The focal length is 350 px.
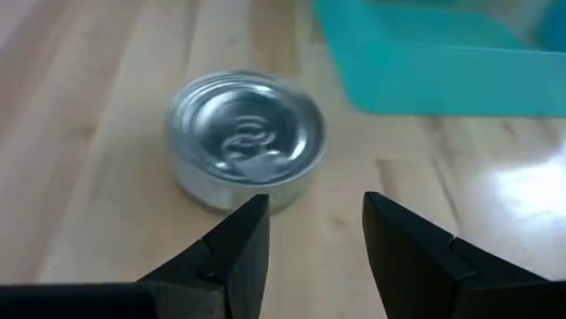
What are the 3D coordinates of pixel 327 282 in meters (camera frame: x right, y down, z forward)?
(0.023, 0.062, 0.180)

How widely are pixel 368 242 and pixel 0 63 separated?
264 millimetres

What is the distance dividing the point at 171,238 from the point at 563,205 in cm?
25.9

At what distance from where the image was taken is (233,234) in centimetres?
7.7

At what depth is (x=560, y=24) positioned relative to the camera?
344mm

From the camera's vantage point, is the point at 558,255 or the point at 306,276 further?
the point at 558,255

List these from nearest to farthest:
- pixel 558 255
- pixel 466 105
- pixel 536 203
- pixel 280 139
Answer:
1. pixel 280 139
2. pixel 558 255
3. pixel 536 203
4. pixel 466 105

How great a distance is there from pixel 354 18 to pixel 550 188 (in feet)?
0.612

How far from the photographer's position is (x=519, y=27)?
39.0 cm

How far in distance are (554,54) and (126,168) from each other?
286 mm

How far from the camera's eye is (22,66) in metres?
0.234

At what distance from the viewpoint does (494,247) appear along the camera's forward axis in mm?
210

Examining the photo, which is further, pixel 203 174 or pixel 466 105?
pixel 466 105

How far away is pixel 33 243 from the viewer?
0.550ft

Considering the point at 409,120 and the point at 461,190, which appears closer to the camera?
the point at 461,190

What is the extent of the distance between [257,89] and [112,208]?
4.04 inches

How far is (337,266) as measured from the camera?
0.186 m

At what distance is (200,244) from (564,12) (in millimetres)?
431

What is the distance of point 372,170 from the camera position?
23.1 centimetres

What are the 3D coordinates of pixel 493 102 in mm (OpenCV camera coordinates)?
(167, -45, 272)

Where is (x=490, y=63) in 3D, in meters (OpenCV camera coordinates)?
(0.142, -0.066, 0.235)

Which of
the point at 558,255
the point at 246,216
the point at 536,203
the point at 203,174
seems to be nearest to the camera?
the point at 246,216

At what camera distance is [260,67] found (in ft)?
0.907
